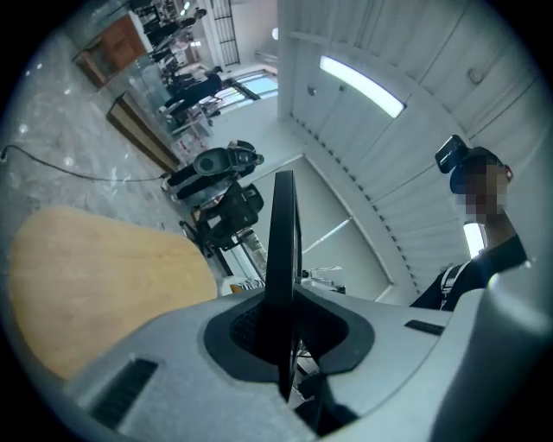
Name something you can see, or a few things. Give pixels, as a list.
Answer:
- tabletop (96, 277)

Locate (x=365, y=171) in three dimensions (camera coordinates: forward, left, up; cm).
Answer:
(194.0, -146.2, 86.6)

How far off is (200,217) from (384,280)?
3.488 meters

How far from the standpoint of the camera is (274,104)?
286.0cm

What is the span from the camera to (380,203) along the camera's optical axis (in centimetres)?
199.3

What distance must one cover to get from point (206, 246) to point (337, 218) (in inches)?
93.54

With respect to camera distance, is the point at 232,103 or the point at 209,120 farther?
the point at 232,103

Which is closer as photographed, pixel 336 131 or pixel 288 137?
pixel 336 131

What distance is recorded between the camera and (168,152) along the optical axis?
1645 mm

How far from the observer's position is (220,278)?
158.7 centimetres

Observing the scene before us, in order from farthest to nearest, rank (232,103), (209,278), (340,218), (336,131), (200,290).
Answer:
(232,103), (340,218), (336,131), (209,278), (200,290)

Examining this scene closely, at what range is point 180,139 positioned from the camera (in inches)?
68.52

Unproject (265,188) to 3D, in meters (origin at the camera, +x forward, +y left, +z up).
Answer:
(2.582, 0.288, 0.666)

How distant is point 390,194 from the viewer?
67.21 inches

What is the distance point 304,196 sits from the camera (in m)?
2.561

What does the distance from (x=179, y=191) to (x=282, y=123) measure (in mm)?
2740

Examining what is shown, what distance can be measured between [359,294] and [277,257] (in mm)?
3046

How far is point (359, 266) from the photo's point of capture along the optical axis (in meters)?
2.294
